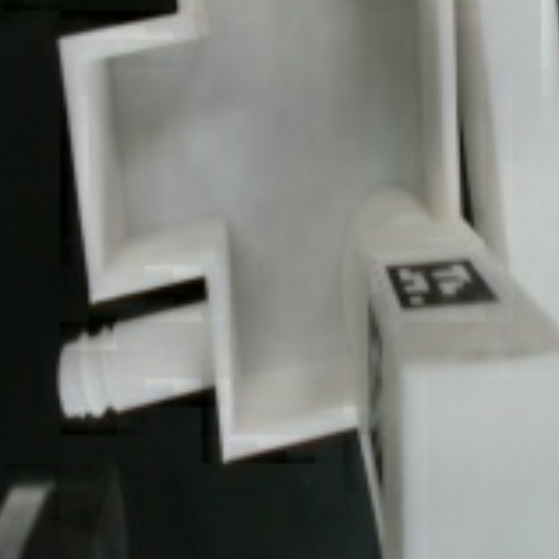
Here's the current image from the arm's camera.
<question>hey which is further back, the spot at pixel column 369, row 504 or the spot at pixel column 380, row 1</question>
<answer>spot at pixel column 369, row 504</answer>
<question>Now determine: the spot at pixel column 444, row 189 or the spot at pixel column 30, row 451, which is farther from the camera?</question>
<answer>spot at pixel column 30, row 451</answer>
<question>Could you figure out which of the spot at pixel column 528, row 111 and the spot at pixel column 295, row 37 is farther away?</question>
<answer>spot at pixel column 295, row 37</answer>
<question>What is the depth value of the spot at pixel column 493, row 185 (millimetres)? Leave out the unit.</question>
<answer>150</answer>
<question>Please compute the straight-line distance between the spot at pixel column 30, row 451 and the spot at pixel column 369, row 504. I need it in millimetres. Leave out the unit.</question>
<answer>113</answer>
